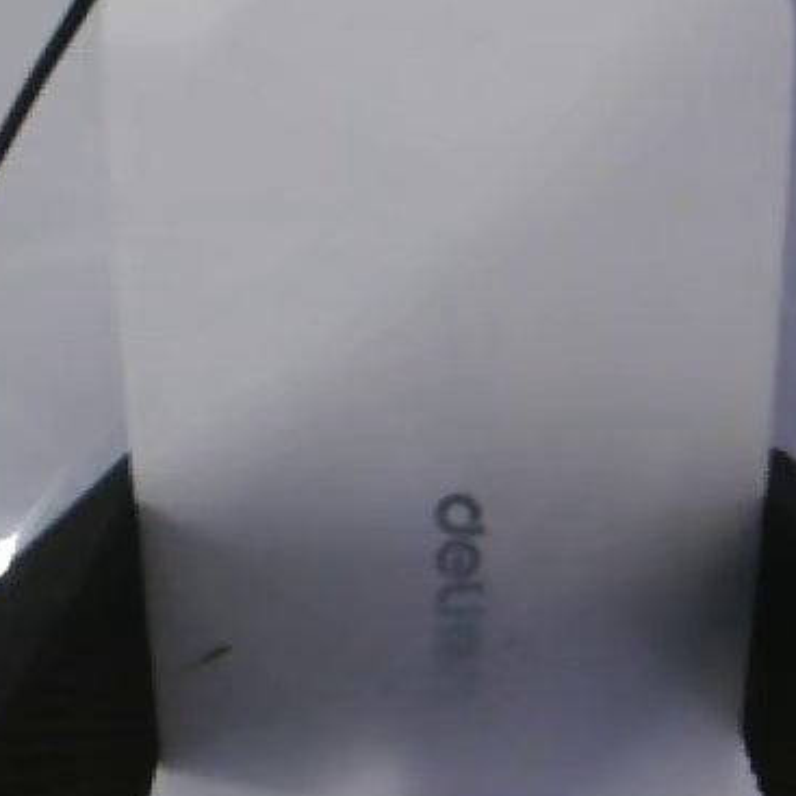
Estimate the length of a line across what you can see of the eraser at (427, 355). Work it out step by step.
True span ≈ 6.0 cm
Edges: (124, 355), (775, 355)
Span in the image = 775 - 124 = 651 px
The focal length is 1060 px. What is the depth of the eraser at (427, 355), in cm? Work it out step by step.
Distance = focal length * true span / span in the image = 1060 * 6.0 / 651 = 9.8 cm
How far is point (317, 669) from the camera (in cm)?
10.6
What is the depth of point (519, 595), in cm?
10.4
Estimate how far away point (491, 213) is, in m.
0.095
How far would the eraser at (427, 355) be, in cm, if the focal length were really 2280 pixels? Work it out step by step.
Distance = focal length * true span / span in the image = 2280 * 6.0 / 651 = 21.0 cm
